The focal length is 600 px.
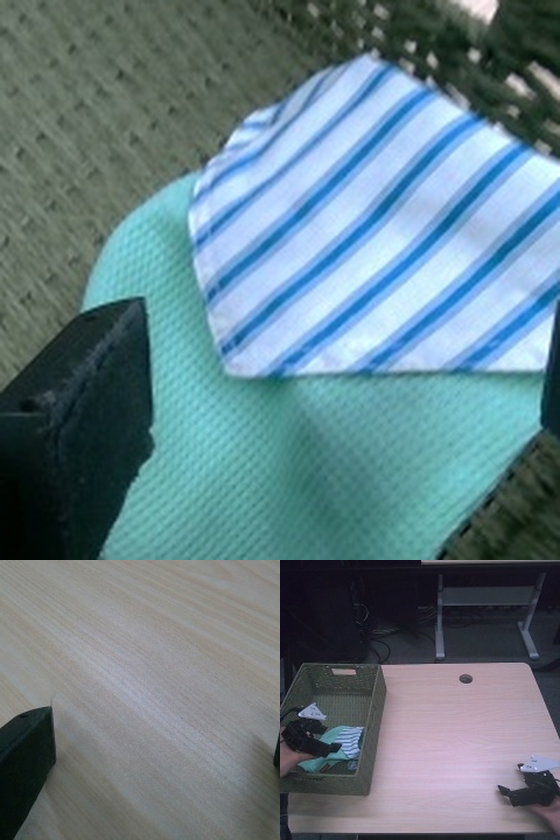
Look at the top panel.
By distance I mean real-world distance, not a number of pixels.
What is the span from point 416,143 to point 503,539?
12.5 cm

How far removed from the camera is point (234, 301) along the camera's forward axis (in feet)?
0.517

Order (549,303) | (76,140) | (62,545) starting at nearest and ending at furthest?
1. (62,545)
2. (549,303)
3. (76,140)

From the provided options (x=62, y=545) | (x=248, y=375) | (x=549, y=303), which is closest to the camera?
(x=62, y=545)

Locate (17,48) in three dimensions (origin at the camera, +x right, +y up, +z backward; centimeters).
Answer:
(-10.6, 9.4, -25.0)

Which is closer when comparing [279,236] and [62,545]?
[62,545]

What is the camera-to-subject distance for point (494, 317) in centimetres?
13.3

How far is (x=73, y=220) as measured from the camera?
225 mm

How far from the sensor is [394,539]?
13.3cm

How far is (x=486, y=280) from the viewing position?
0.441ft

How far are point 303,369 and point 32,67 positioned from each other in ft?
0.594

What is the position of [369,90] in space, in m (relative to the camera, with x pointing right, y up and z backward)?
(0.023, 0.048, -0.153)

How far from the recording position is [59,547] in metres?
0.069

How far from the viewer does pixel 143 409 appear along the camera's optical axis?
0.096m

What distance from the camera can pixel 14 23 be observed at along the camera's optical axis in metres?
0.254

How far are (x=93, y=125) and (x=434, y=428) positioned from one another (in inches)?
6.86

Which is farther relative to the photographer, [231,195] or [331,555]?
[231,195]

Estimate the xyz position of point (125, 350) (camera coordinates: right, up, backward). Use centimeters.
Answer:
(-2.3, -1.1, -9.1)

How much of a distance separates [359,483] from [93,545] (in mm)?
77

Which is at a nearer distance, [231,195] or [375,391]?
[375,391]

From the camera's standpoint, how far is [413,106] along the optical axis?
144mm

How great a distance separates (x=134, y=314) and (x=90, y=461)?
2.6cm
